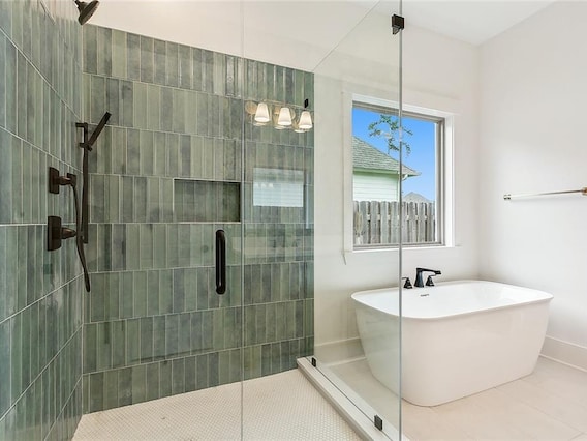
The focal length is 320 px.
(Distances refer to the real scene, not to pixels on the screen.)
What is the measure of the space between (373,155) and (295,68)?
2.91ft

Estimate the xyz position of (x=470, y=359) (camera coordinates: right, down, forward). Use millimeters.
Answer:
(1090, 853, 1925)

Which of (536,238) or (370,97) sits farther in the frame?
(536,238)

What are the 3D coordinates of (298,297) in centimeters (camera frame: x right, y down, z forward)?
(4, 54, 225)

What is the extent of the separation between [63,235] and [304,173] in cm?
141

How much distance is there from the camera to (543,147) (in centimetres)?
263

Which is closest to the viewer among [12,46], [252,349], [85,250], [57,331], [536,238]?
[12,46]

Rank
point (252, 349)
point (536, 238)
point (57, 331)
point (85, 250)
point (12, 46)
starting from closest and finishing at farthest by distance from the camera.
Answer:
point (12, 46) → point (57, 331) → point (85, 250) → point (252, 349) → point (536, 238)

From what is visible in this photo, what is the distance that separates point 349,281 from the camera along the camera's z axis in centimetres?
213

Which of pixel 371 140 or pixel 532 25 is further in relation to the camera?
pixel 532 25

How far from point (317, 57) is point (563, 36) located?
2.01m

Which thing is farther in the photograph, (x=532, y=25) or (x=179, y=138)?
(x=532, y=25)

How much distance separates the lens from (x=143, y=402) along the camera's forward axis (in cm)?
192

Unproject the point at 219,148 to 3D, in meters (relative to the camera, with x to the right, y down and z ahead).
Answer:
(-0.47, -0.46, 2.08)

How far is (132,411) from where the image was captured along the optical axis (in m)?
1.85

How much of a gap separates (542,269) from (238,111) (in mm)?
2769

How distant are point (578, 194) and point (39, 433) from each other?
3.47 m

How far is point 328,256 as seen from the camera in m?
2.23

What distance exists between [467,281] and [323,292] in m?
1.54

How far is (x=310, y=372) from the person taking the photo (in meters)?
2.13

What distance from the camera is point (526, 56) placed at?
274 cm

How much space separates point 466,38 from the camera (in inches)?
120

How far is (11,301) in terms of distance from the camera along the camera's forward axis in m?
0.99
